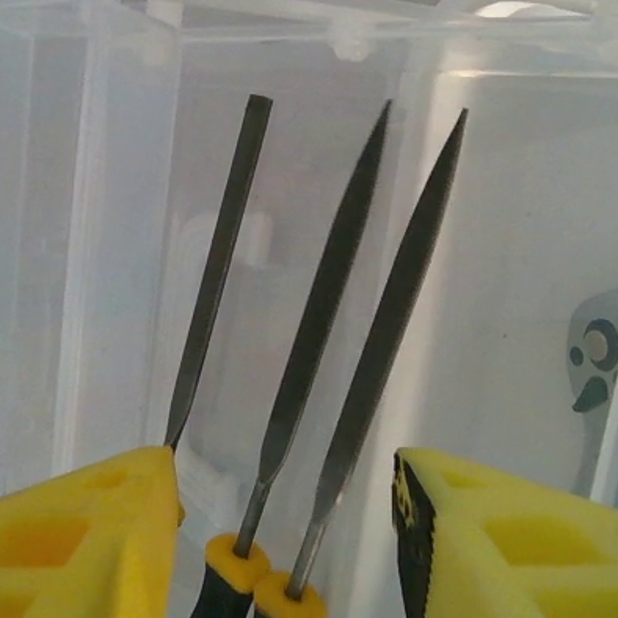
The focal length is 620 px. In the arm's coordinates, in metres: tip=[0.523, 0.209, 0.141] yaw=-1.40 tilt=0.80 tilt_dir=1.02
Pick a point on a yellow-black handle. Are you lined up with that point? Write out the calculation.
Yellow-black handle: at (229, 574)
Where the gripper would land if lowered straight down: (521, 372)
Gap right in the image ≈ -0.047 m
Gap up in the image ≈ -0.043 m
Image right, in the arm's axes = (cos(yaw), sin(yaw)) = (cos(-1.40), sin(-1.40)) = (0.170, -0.985)
Image up, in the arm's axes = (-sin(yaw), cos(yaw)) = (0.985, 0.170)
Move = gap right × image right + gap up × image up = -0.047 × (0.170, -0.985) + (-0.043) × (0.985, 0.170) = (-0.050, 0.039) m
New position = tip + move = (0.523, 0.209) + (-0.050, 0.039) = (0.473, 0.248) m
Length of the move = √((-0.050)² + 0.039²) = 0.063 m
Lined up (within 0.02 m)? 0.063 ≥ 0.02, so no
